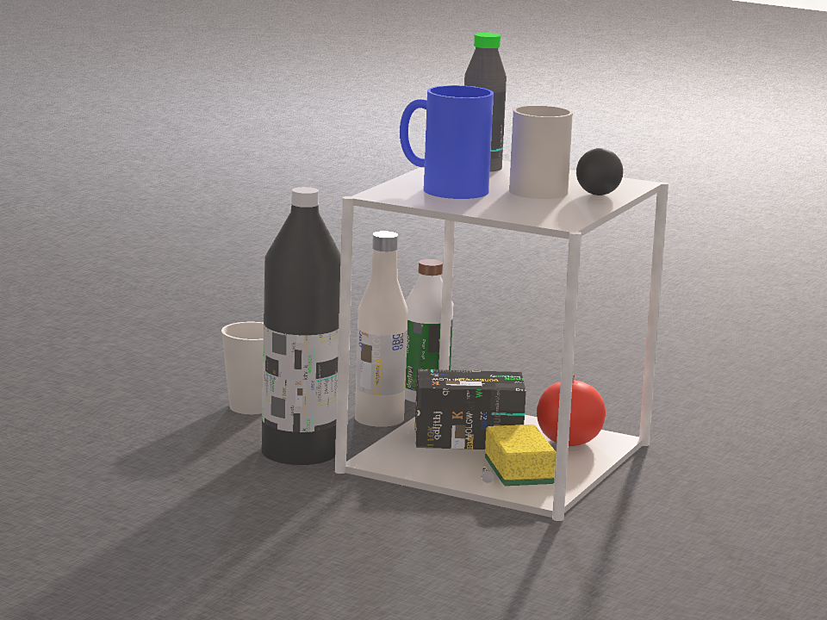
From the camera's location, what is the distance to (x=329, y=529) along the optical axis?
220.0 centimetres

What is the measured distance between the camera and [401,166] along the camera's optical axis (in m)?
3.849

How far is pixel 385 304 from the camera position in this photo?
2468 mm

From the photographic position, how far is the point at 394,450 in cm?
240.8

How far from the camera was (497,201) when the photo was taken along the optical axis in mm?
2274

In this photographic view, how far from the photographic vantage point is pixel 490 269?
3.194 m

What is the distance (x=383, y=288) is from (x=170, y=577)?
1.757 ft

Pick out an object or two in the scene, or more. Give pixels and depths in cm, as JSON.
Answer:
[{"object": "sponge", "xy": [519, 455], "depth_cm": 230.7}, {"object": "ball", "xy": [600, 171], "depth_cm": 229.0}]

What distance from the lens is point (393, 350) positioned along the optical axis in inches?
97.72

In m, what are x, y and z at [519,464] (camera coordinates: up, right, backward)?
(-0.171, 0.117, -2.310)

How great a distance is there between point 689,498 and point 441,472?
0.913 ft

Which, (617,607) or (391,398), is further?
(391,398)

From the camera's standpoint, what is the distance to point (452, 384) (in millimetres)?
2415

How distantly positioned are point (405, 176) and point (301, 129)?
1783mm

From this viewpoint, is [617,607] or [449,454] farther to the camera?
[449,454]

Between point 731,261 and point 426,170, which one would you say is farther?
point 731,261

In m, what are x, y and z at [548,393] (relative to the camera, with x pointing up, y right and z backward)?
(-0.098, 0.157, -2.428)

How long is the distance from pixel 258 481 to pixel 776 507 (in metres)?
0.574
